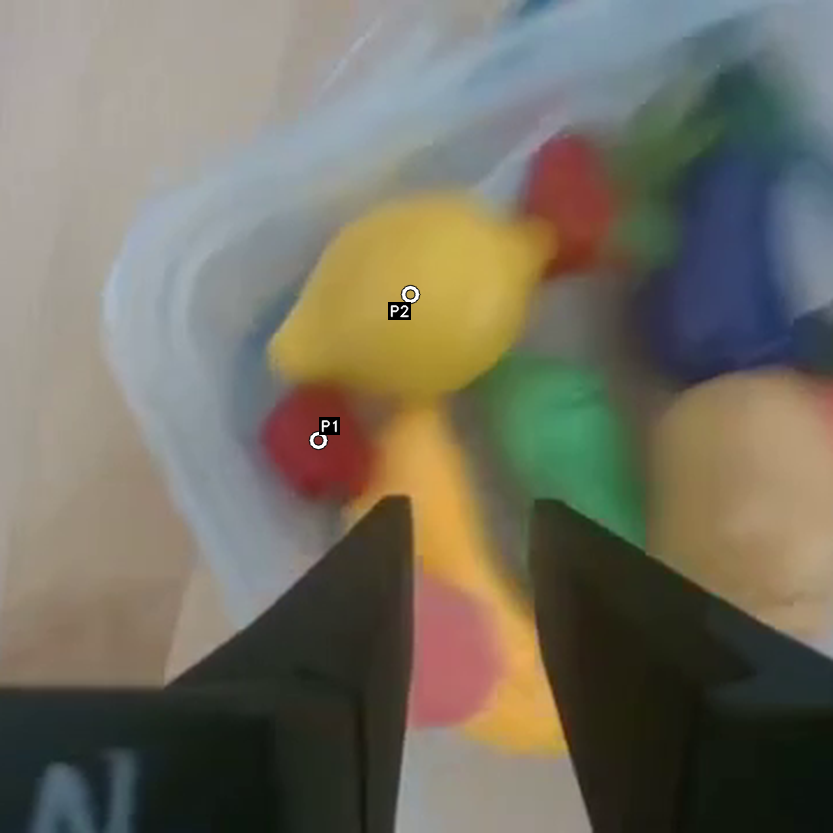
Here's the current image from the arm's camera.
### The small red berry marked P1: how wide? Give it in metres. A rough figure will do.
approx. 0.02m

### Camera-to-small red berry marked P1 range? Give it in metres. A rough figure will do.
approx. 0.17m

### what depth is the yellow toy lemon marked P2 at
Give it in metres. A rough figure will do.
approx. 0.15m

